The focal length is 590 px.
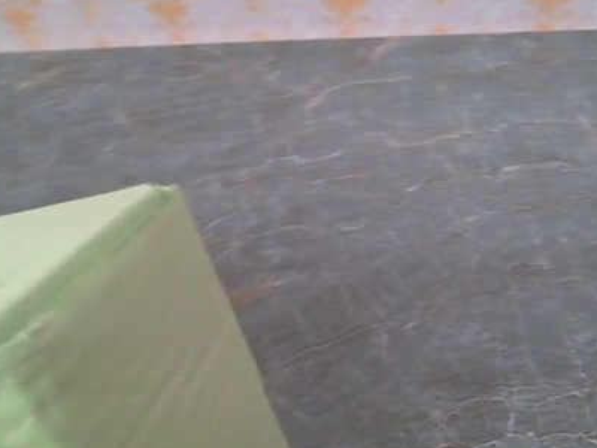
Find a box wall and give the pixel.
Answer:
(124, 366)

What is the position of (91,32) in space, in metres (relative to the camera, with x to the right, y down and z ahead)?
(-0.173, -0.161, 0.510)

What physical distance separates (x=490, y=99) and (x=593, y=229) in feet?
0.40

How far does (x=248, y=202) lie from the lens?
13.08 inches

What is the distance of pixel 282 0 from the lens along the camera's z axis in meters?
0.45

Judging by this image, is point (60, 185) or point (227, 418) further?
point (60, 185)

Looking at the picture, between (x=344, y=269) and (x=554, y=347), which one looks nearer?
(x=554, y=347)

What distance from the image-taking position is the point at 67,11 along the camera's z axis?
504mm

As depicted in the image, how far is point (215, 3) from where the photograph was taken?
46.7 cm

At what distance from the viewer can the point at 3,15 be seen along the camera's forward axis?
0.52m

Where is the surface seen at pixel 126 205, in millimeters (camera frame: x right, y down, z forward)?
(-25, -3, 85)

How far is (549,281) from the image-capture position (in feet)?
0.85

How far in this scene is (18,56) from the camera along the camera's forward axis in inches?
20.51

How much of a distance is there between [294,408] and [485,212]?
0.14 meters

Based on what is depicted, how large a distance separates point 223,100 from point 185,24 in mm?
109

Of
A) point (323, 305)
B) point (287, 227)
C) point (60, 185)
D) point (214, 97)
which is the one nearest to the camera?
point (323, 305)

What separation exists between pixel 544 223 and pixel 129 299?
254 millimetres

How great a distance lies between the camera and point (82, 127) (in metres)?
0.42
